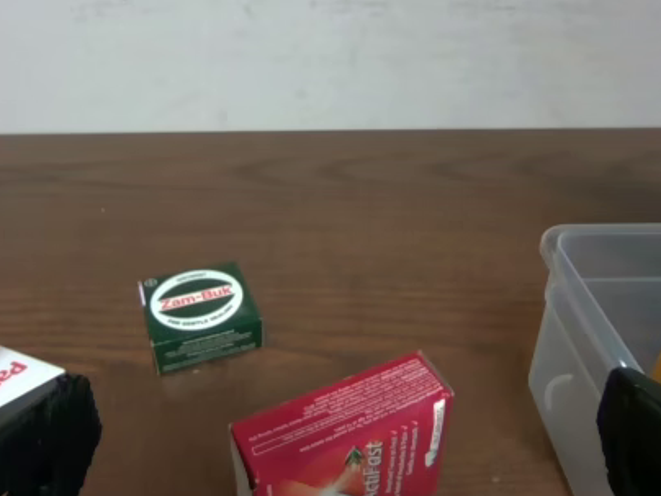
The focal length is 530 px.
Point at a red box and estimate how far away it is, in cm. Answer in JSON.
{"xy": [344, 447], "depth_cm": 19.5}
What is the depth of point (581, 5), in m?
0.568
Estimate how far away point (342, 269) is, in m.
0.399
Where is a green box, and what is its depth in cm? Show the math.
Pixel: (198, 305)
Edge pixels: (147, 328), (254, 303)
Size in the image = √((254 - 147)² + (328 - 303)²) = 110 px
Physical size ≈ 6.3 cm
Distance = focal length × physical size / size in the image = 530 × 6.3 / 110 = 30.4 cm
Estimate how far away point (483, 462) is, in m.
0.266
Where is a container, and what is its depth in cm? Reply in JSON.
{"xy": [650, 282], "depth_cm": 28.8}
